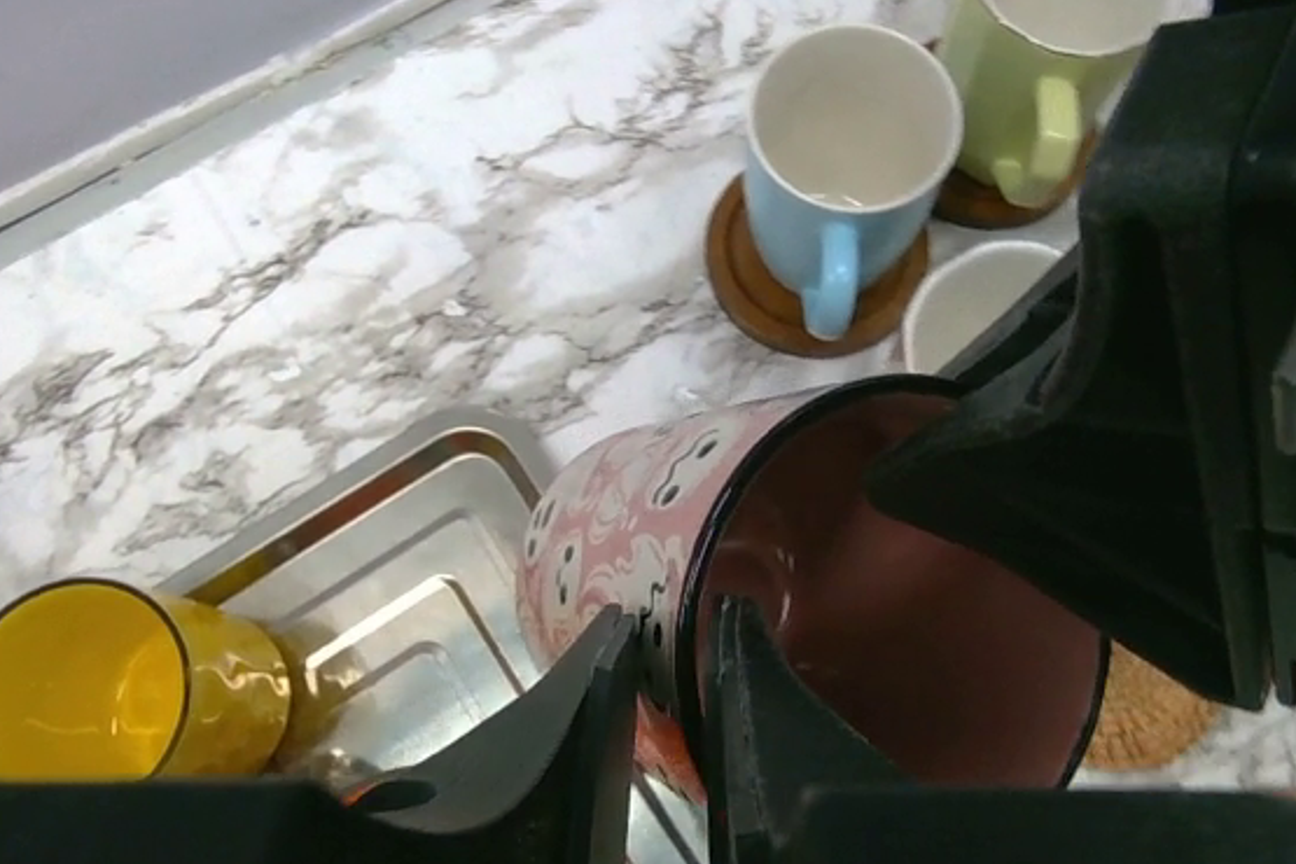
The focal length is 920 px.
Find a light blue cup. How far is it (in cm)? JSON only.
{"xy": [855, 108], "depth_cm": 38.0}
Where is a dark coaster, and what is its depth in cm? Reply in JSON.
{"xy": [762, 307], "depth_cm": 43.8}
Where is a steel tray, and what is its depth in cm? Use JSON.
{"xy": [381, 575], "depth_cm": 41.8}
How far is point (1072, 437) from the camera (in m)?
0.13
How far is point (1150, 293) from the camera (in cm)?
8.4
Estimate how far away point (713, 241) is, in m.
0.45
